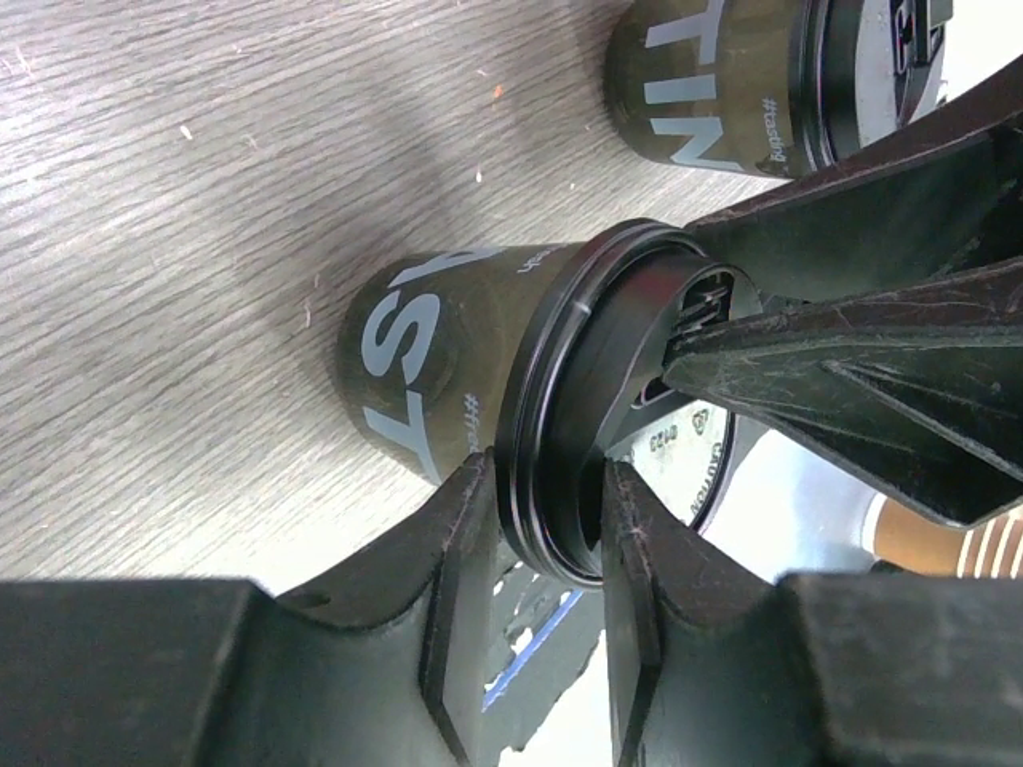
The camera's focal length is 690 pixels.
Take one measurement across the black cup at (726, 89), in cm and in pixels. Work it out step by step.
True span: about 12.0 cm
Opposite edges: (605, 89), (937, 89)
Span in the image = 937 - 605 = 332 px
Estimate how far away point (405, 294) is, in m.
0.183
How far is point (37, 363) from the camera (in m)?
0.151
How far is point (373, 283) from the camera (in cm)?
20.5
